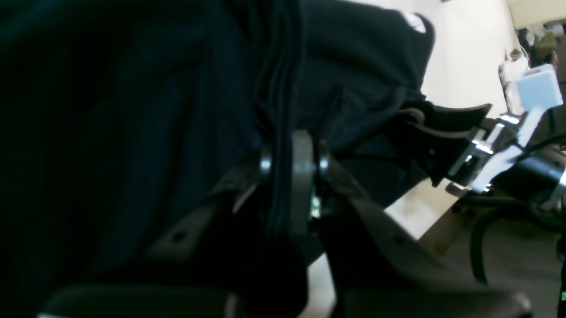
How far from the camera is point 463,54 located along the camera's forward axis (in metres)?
0.456

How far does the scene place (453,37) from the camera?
438 millimetres

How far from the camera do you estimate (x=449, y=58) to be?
1.370 ft

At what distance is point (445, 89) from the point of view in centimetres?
40.0

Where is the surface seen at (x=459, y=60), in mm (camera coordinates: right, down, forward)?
(319, -189, 443)

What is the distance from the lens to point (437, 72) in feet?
1.270

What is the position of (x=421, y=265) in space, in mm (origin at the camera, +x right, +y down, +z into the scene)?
(31, 24, 55)

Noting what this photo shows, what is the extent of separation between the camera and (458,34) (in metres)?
0.455

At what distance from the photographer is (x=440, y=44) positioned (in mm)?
401

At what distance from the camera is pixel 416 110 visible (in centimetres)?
23.7

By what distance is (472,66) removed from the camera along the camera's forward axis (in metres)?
0.478

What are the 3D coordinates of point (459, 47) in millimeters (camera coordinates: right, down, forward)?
(324, -216, 449)
